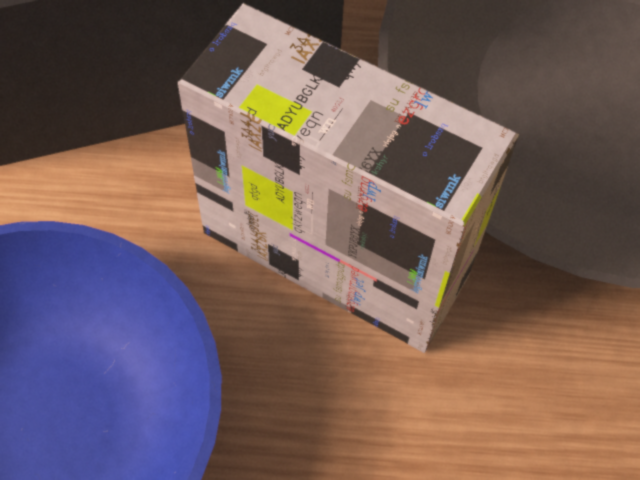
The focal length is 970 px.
farthest of the point at (190,421) and the point at (167,115) - the point at (167,115)
farthest of the point at (64,231) and the point at (379,201) - the point at (64,231)
farthest of the box at (340,173) and the point at (114,212) - the point at (114,212)
farthest of the point at (406,109) and the point at (381,309) - the point at (381,309)
